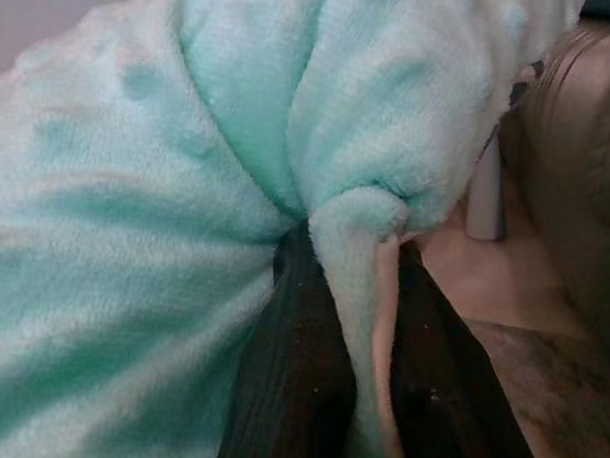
Quick one: depth of the spot at (161, 169) (cm)? Reply in plain English.
The picture puts the spot at (161, 169) at a depth of 8.6 centimeters.

Depth estimate for the spot at (470, 289), please. In cm, please. Reply in plain English.
The camera is separated from the spot at (470, 289) by 83.2 centimeters.

If I'm looking through this camera, how far away is the spot at (378, 14) (cm)? Reply in plain English.
Seen from the camera, the spot at (378, 14) lies at a depth of 7.8 centimeters.

